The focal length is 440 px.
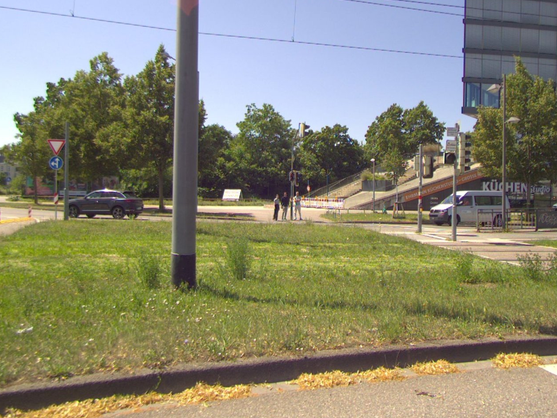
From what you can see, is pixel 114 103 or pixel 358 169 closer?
pixel 114 103

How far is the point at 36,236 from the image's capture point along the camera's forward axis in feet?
39.2

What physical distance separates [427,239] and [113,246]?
9.58m

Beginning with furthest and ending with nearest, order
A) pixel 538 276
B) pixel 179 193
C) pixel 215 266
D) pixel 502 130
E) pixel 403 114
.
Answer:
pixel 403 114 > pixel 179 193 > pixel 502 130 > pixel 538 276 > pixel 215 266

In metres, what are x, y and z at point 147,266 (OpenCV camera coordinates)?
(-2.20, 0.92, 7.36)

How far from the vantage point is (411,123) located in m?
78.9

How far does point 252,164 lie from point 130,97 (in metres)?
32.4

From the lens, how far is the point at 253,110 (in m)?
73.1

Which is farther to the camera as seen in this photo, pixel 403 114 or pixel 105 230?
pixel 403 114

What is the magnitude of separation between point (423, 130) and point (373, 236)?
64.6 m

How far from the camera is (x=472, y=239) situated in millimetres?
15401

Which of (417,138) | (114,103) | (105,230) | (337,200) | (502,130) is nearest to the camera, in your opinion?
(105,230)

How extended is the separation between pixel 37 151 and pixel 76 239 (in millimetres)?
36640

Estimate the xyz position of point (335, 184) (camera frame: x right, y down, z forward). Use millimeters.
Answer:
(9374, -3931, 71094)

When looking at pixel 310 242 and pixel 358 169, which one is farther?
pixel 358 169

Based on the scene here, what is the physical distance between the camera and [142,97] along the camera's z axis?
34107 mm

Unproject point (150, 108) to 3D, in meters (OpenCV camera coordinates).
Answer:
(-9.83, -7.46, 33.31)

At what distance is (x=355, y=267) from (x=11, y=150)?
43.3 metres

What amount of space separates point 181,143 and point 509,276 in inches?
1092

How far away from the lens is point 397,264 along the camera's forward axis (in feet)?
30.0

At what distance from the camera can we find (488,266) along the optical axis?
8.38 m

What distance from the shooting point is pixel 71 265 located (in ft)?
25.5

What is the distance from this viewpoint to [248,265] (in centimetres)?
753
